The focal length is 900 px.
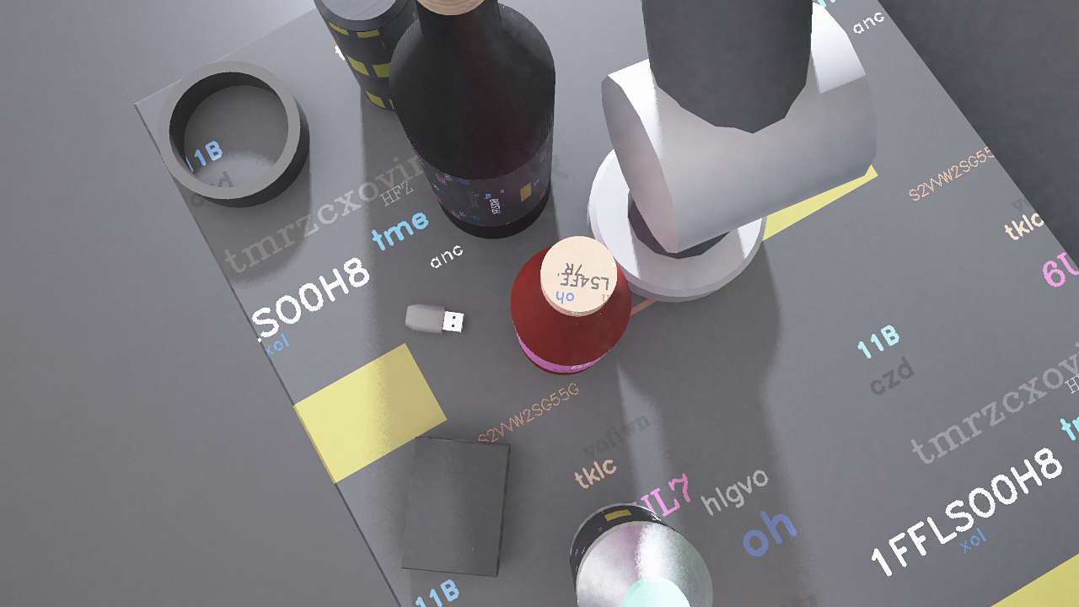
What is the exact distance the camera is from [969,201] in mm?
594

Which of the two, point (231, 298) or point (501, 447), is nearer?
point (501, 447)

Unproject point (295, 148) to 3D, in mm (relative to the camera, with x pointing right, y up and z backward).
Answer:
(-155, 98, -573)

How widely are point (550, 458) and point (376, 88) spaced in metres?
0.255

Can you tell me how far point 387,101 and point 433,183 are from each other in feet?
0.376

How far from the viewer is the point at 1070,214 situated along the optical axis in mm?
301

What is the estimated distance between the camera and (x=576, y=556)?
1.660 ft

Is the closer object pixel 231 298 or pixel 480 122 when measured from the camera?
pixel 480 122

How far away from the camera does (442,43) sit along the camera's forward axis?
1.107 feet

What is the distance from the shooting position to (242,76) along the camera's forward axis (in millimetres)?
586

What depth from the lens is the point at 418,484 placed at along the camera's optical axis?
539 mm

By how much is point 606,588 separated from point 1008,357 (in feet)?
1.060

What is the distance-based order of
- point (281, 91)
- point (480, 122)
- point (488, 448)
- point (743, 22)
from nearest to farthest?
1. point (743, 22)
2. point (480, 122)
3. point (488, 448)
4. point (281, 91)

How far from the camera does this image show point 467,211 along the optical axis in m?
0.516

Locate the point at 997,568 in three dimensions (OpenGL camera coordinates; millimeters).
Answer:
(286, -166, -565)

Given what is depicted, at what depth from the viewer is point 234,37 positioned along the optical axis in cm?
141.1

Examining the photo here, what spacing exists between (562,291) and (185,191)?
349mm
